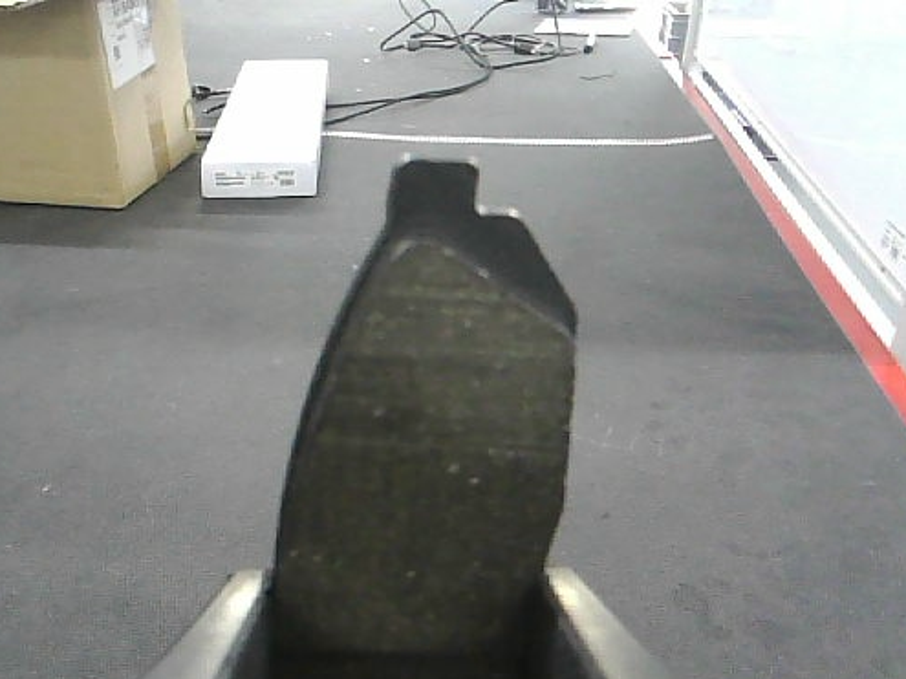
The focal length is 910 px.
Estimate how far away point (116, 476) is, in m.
0.62
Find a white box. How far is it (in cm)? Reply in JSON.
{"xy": [260, 154], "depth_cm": 110.0}
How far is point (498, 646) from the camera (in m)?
0.12
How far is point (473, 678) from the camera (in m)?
0.13
